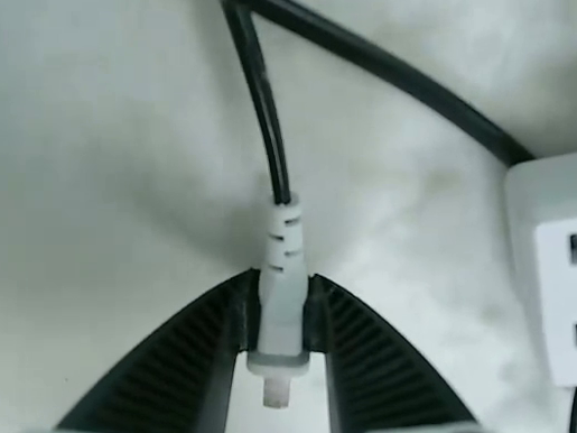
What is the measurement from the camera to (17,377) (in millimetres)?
145

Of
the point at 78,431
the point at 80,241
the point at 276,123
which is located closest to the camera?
the point at 78,431

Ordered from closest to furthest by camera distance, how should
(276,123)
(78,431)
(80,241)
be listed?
(78,431) → (276,123) → (80,241)

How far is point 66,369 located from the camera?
142 millimetres

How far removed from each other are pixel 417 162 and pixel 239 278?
0.159 feet

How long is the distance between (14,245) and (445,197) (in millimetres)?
101

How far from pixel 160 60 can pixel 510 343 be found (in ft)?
0.359

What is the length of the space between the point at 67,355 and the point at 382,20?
116 mm

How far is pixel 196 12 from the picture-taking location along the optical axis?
96mm

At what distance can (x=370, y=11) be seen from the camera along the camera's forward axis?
0.310 ft

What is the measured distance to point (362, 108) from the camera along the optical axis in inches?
4.06

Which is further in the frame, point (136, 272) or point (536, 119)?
point (136, 272)

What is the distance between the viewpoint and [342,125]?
0.105 metres

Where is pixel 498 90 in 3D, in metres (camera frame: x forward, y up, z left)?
(0.100, 0.025, -0.042)

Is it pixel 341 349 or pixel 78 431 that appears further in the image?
pixel 341 349

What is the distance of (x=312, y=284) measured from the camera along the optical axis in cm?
11.8

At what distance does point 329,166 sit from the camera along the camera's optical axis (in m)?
0.110

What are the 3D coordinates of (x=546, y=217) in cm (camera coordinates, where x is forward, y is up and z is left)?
(8.5, 0.0, -4.4)

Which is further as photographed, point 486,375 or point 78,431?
point 486,375

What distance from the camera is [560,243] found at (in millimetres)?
86

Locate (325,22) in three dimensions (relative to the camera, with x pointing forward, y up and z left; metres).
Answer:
(0.091, 0.035, -0.007)

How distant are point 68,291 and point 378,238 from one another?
0.078 m
